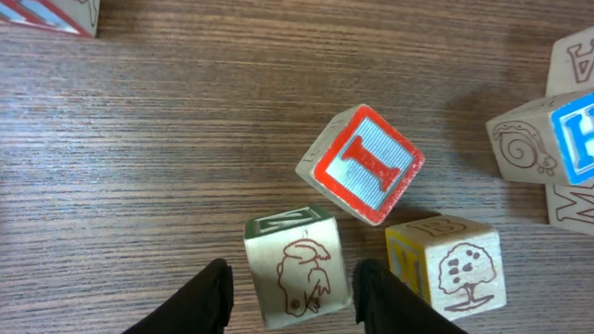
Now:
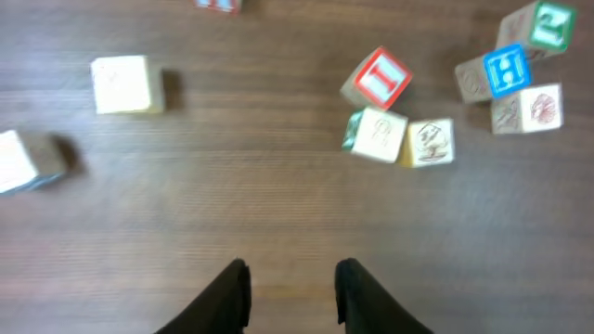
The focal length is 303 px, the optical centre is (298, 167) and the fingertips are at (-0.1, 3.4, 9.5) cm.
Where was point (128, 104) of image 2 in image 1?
out of view
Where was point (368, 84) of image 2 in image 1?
[344, 176]
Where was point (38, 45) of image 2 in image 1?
out of view
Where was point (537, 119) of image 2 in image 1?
out of view
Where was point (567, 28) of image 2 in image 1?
out of view
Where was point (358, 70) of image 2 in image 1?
[323, 144]
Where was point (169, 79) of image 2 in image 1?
out of view
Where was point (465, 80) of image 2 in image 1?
[507, 145]
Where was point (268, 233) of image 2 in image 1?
out of view
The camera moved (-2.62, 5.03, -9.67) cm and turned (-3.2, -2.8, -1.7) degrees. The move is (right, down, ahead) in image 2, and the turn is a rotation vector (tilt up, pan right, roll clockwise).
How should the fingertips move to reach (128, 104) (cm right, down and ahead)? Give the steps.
Match in image 1: out of view, so can't triangulate
Depth ~ 17.8 cm
Right of the camera ~ -10.1 cm
Down from the camera ~ -3.8 cm
From the fingertips = (right, down, depth) - fingertips = (-10.1, -3.8, 17.8) - (-0.1, 3.4, 9.5) = (-10.0, -7.2, 8.3) cm
Would closing now pinch that exact spot? no
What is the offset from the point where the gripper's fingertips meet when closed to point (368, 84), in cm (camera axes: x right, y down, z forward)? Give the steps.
Match in image 1: (344, 176)
Lens distortion: small
Corrected for the turn = (344, 176) rotated by (3.2, 2.8, 1.7) degrees = (359, 161)
Parallax in y = 161 - 84 = 77 px
Pixels from centre = 161 - 167 = -6 px
Depth = (focal length * move down - pixels from centre * move ahead) / parallax = (303 * 5.03 - (-6) * (-9.67)) / 77 = (1524.09 - 58.02) / 77 = 1466.07 / 77 = 19.0 cm
Right of the camera = (x - centre x) * depth / focal length = (368 - 298) * 19.0 / 303 = 4.4 cm
Down from the camera = (y - centre y) * depth / focal length = (84 - 167) * 19.0 / 303 = -5.2 cm
From the fingertips = (right, down, depth) - fingertips = (4.4, -5.2, 19.0) - (-0.1, 3.4, 9.5) = (4.5, -8.6, 9.5) cm
Would closing now pinch that exact spot? no
